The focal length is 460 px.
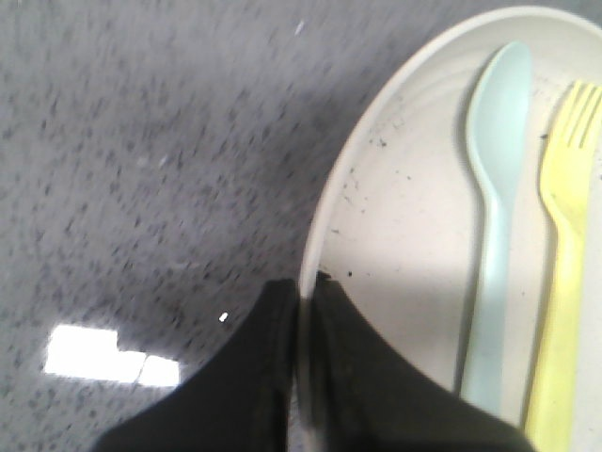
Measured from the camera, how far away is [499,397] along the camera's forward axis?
0.175 meters

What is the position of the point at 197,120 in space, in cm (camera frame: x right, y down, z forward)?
(-4.5, -3.6, 19.7)

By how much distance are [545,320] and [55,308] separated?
0.194m

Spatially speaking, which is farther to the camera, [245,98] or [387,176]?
[245,98]

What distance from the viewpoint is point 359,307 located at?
0.150m

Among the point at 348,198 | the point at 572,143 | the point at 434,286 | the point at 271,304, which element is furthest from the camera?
the point at 572,143

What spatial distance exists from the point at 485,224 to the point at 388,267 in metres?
0.048

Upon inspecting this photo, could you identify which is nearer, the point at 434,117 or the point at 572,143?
the point at 434,117

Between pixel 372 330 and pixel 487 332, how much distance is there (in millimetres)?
101

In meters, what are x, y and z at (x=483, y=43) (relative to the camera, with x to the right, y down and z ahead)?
(0.062, -0.055, 0.157)

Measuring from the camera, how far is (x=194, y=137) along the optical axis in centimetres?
19.6

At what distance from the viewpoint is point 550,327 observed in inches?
7.21

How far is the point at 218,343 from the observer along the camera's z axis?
0.616ft

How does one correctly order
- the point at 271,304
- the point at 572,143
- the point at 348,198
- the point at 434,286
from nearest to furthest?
the point at 271,304
the point at 348,198
the point at 434,286
the point at 572,143

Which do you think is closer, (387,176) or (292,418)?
(387,176)

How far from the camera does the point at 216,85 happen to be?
200mm

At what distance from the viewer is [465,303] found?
0.568ft

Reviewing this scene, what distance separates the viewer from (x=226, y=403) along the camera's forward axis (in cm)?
6.5

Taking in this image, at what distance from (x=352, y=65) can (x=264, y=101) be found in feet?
0.144

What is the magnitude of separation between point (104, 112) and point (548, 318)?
198 mm

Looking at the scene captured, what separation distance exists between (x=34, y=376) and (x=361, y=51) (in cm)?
19.0

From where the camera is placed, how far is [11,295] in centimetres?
17.9

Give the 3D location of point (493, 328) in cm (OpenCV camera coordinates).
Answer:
(7.2, 4.6, 17.5)
